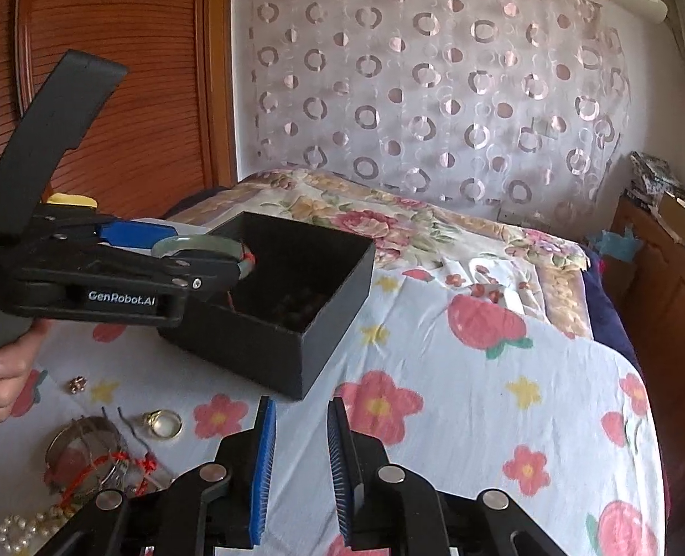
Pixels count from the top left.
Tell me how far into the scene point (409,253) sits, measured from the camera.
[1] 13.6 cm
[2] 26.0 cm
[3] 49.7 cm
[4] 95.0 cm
[4]

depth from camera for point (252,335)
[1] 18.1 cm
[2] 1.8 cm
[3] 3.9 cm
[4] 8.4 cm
[1]

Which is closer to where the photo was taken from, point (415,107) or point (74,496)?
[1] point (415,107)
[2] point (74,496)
[2]

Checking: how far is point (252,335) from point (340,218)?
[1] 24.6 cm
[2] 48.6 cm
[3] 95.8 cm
[3]

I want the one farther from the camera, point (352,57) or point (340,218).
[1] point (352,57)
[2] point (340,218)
[1]

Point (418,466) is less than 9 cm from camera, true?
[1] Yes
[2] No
[2]

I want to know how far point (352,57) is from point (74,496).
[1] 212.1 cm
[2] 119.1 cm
[1]

